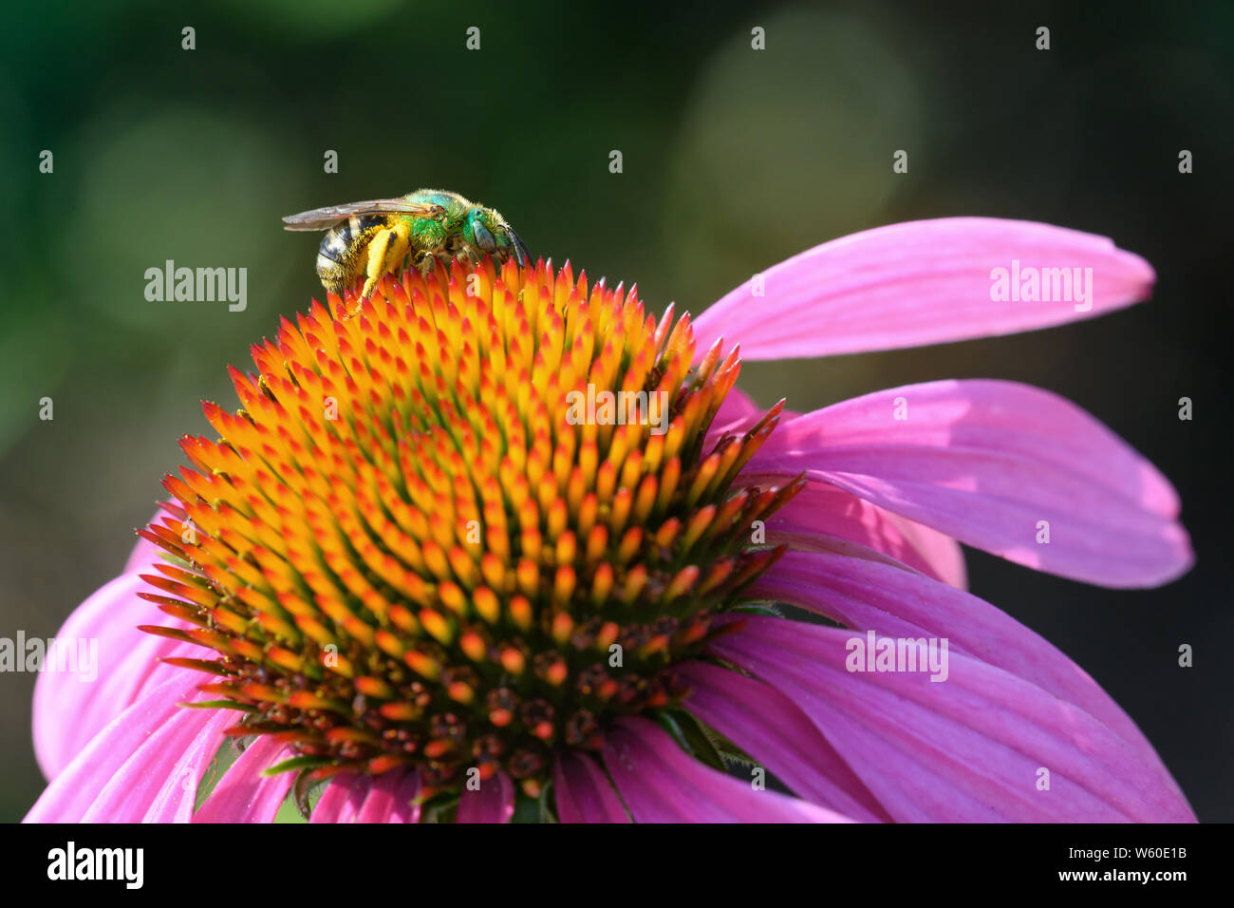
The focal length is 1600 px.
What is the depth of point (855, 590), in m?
0.074
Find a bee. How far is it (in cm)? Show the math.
Position in the image: (403, 236)
Opposite edges: (288, 229), (517, 234)
Span in pixels = √((517 − 288)² + (234 − 229)²) = 229 px
Actual span ≈ 1.3 cm
Depth = focal length × actual span / span in pixels = 1600 × 1.3 / 229 = 9.1 cm
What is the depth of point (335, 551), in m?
0.069
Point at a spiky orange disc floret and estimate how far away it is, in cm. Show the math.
Position in the image: (460, 524)
Opposite edges: (144, 628), (772, 425)
Span in pixels = √((772 − 144)² + (628 − 425)²) = 660 px
Actual span ≈ 2.9 cm
Depth = focal length × actual span / span in pixels = 1600 × 2.9 / 660 = 7.0 cm
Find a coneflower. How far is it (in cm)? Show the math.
Position in the image: (624, 565)
Opposite edges: (62, 633), (1176, 504)
Span in pixels = √((1176 − 62)² + (633 − 504)²) = 1121 px
Actual span ≈ 4.9 cm
Depth = focal length × actual span / span in pixels = 1600 × 4.9 / 1121 = 7.0 cm
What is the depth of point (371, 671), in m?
0.068
